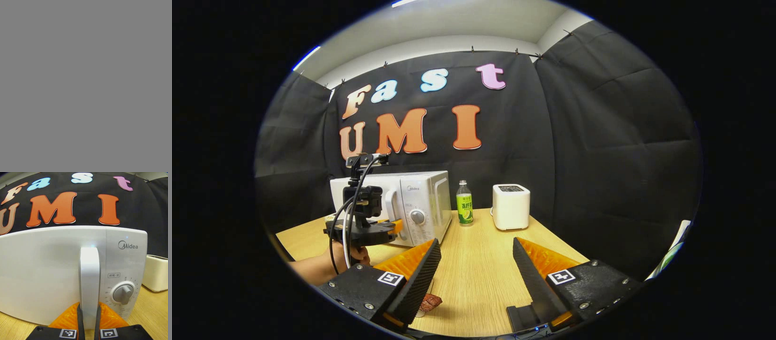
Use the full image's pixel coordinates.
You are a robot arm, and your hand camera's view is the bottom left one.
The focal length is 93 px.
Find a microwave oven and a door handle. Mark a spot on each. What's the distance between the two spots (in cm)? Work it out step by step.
Microwave oven: at (39, 273), depth ≈ 12.7 cm
Door handle: at (89, 279), depth ≈ 10.1 cm
Offset across the image ≈ 7.3 cm
Depth offset = 12.7 - 10.1 = 2.6 cm
Straight-line distance = √(offset across the image² + depth offset²) = √(7.3² + 2.6²) = 7.7 cm
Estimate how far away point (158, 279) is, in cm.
29.1
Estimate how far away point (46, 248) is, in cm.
11.8
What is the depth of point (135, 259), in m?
0.128
